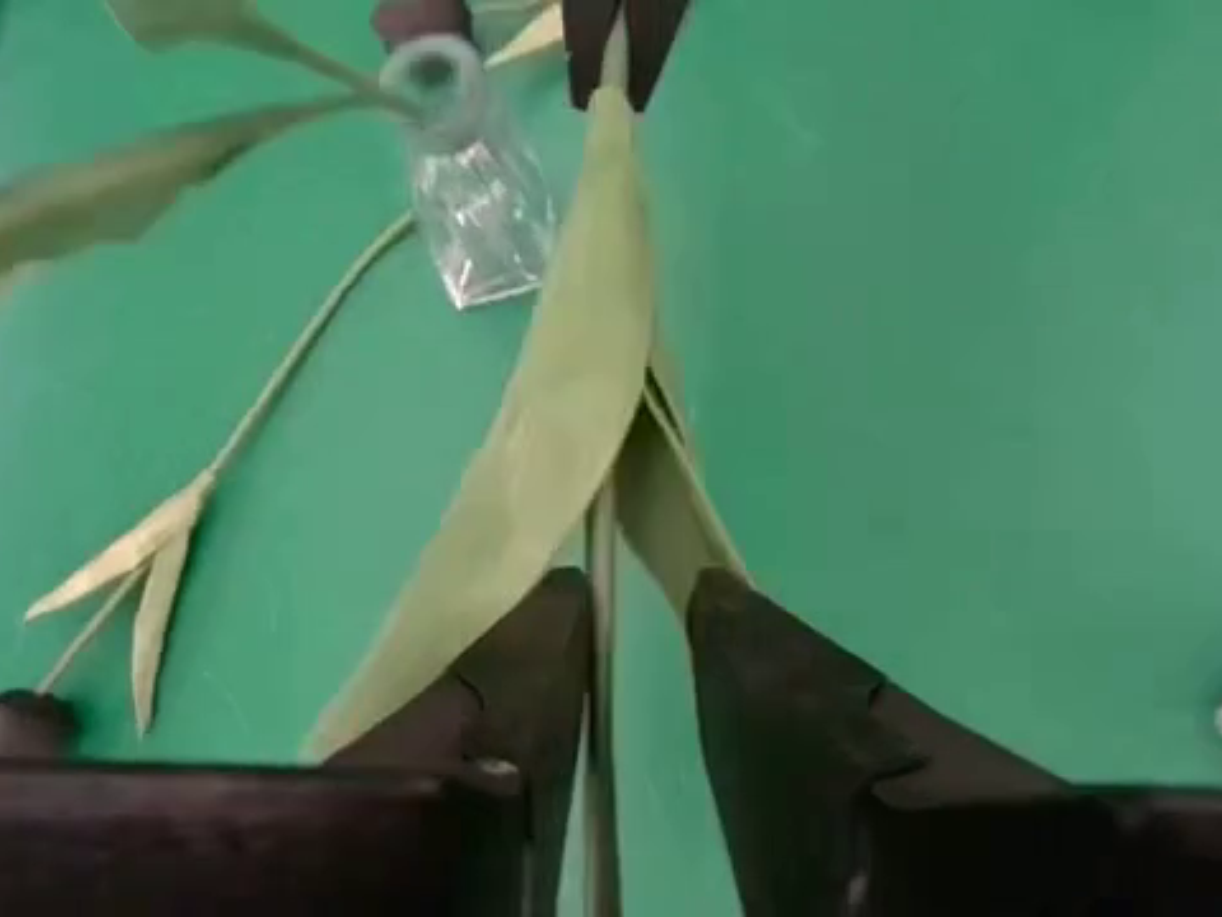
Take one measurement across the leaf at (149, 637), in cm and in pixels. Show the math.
Actual size ≈ 7.0 cm
Endpoints: (134, 707), (171, 540)
Size in pixels = √((171 - 134)² + (707 - 540)²) = 171 px
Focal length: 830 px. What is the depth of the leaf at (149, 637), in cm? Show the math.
Distance = focal length · actual size / size in pixels = 830 · 7.0 / 171 = 34.0 cm
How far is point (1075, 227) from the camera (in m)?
0.34
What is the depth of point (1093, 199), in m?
0.34
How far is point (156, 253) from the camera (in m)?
0.40
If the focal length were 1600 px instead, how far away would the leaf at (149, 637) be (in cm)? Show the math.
Distance = focal length · actual size / size in pixels = 1600 · 7.0 / 171 = 65.5 cm
